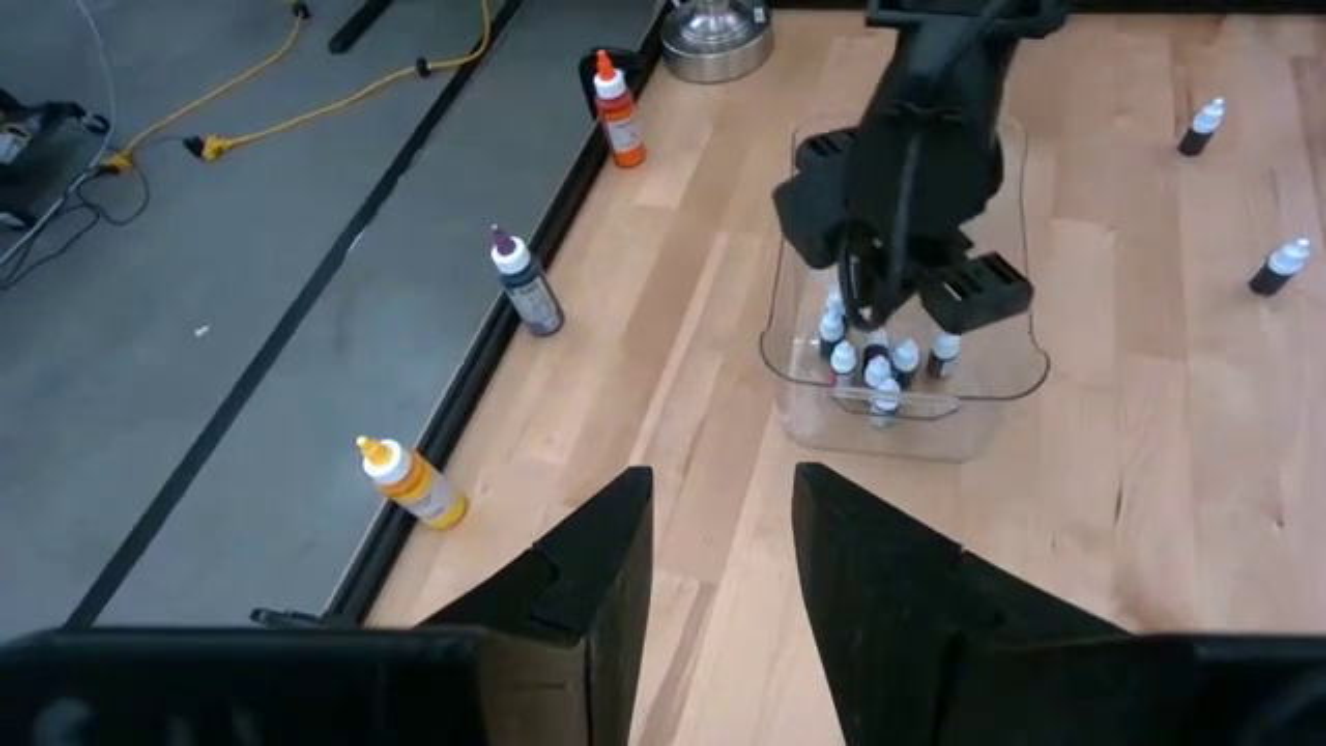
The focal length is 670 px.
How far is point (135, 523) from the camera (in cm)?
165.5
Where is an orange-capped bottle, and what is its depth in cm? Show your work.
Location: (614, 102)
Edges: (602, 50), (631, 166)
Apparent size = √((631 - 602)² + (166 - 50)²) = 120 px
Physical size ≈ 11.5 cm
Distance = focal length × physical size / apparent size = 670 × 11.5 / 120 = 64.2 cm
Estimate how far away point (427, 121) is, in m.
2.404
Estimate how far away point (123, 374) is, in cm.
196.3
